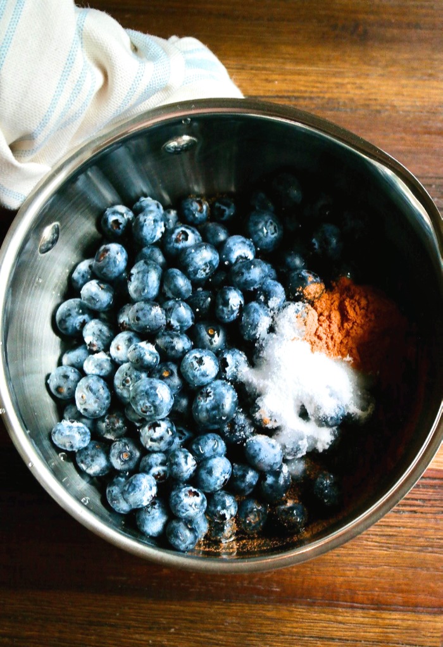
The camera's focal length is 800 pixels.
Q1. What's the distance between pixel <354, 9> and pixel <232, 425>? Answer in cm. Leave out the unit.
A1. 19.0

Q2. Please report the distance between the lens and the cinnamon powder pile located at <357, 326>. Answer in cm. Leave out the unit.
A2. 28.6

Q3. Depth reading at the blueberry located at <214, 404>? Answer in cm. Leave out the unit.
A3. 27.7

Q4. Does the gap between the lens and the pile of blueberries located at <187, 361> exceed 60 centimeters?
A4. nope

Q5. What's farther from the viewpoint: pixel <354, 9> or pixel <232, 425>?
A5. pixel <354, 9>

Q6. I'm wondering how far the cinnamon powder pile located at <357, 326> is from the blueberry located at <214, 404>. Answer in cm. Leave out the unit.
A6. 5.8

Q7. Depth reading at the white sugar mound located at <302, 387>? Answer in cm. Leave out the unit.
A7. 28.4

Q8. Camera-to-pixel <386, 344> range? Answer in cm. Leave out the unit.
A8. 29.0

